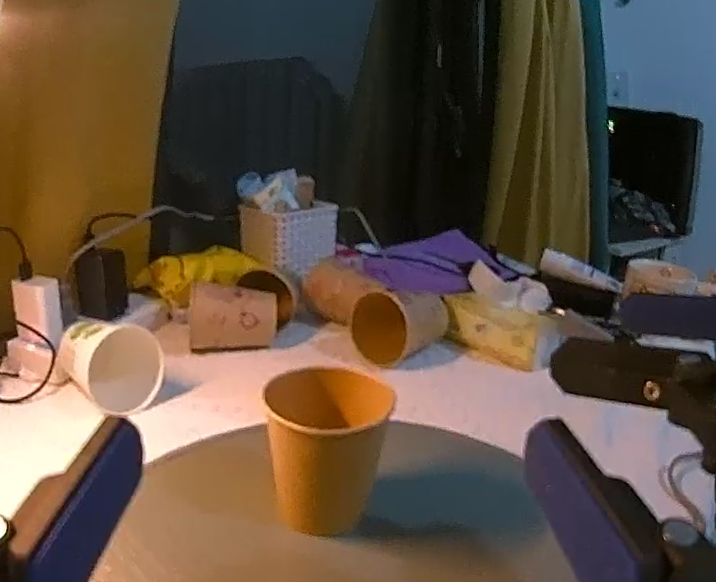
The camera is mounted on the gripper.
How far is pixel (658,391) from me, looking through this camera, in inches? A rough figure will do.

5

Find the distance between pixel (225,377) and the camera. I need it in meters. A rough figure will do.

0.45

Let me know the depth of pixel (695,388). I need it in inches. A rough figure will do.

4

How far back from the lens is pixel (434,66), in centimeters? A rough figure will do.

116

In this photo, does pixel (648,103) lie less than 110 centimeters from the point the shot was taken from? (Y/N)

N

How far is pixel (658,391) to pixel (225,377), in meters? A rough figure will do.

0.38

